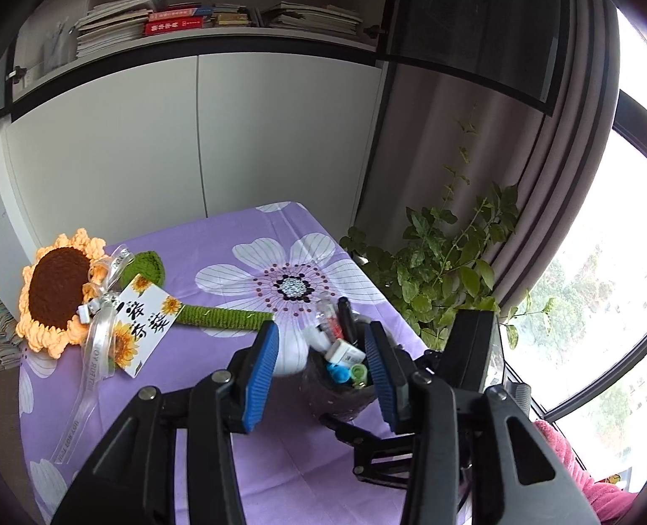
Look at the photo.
Estimate how far from the lens point (117, 294) is. Measure in metres. Digits only.
Answer: 0.242
Estimate how far from the lens point (489, 400) is. Measure in metres. Digits only.
Answer: 0.062
Estimate how far from the lens point (290, 408) is. Measure in metres. Digits only.
Answer: 0.225
